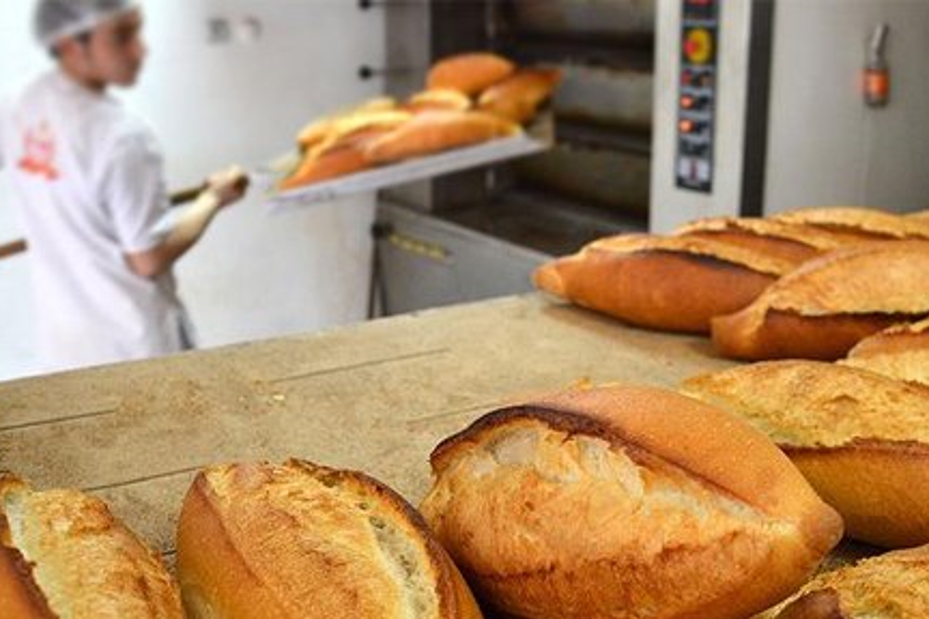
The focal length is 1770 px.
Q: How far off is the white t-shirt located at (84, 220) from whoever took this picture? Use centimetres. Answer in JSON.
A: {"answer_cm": 372.7}
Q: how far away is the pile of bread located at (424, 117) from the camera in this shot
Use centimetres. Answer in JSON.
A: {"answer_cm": 372.6}
